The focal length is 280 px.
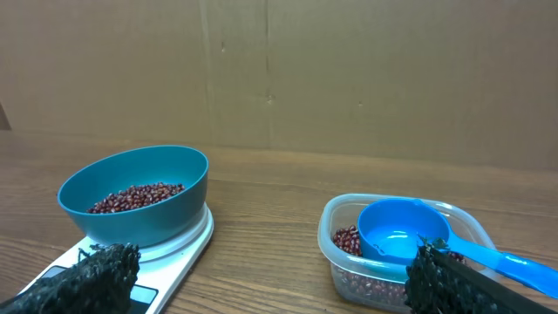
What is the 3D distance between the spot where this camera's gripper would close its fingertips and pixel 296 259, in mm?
270

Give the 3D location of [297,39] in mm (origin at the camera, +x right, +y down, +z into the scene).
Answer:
(41, -228, 556)

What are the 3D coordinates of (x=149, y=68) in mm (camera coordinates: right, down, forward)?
(-298, -204, 660)

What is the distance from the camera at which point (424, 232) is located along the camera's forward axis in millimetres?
305

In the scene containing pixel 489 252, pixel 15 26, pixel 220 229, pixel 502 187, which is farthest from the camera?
pixel 15 26

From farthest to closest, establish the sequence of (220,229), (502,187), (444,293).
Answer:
(502,187), (220,229), (444,293)

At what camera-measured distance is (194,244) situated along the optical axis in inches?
13.47

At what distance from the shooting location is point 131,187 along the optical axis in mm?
399

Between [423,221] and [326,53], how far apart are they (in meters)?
0.371

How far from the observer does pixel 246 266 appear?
13.35 inches

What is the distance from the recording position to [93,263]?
74 millimetres

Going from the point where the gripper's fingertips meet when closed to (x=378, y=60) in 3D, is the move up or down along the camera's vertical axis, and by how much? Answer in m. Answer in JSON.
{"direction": "up", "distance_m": 0.215}

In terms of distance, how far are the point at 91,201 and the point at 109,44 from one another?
470 mm

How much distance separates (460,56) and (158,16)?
0.606 meters

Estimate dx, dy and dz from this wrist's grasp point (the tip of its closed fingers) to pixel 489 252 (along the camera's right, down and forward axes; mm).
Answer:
(181, 48, 144)

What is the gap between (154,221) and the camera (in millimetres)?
290

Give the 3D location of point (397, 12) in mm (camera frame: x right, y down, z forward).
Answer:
(213, -253, 497)

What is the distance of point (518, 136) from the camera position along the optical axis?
524mm

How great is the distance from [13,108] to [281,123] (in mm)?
801

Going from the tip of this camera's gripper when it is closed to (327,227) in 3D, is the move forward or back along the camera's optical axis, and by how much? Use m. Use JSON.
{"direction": "forward", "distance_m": 0.195}

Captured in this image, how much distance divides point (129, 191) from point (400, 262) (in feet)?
1.139

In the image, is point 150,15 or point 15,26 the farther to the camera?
point 15,26

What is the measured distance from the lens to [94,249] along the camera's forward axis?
0.328 metres

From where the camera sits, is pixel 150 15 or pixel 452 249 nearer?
pixel 452 249

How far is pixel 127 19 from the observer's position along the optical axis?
2.057ft

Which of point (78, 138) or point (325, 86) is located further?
point (78, 138)

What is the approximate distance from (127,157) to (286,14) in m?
0.386
